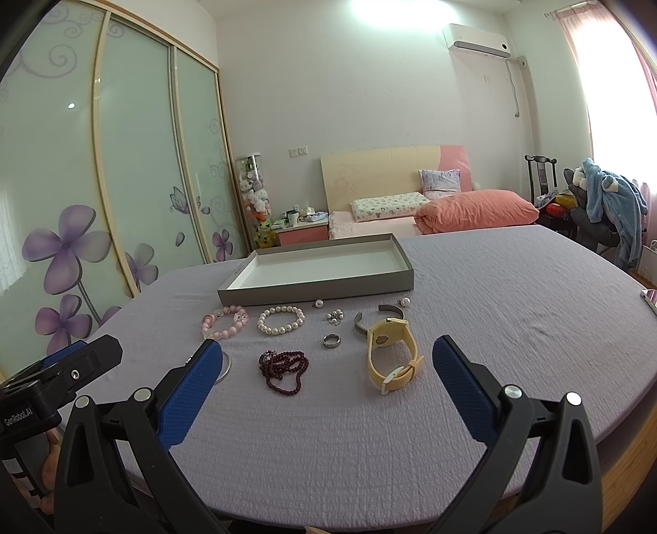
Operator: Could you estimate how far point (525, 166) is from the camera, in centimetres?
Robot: around 214.6 cm
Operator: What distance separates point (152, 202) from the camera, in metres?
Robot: around 1.177 m
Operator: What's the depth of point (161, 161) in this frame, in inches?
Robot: around 48.8 in
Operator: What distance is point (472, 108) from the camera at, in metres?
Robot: around 1.975 m
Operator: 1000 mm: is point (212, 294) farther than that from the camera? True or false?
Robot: false
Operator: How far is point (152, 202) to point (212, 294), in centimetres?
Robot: around 113.0 cm
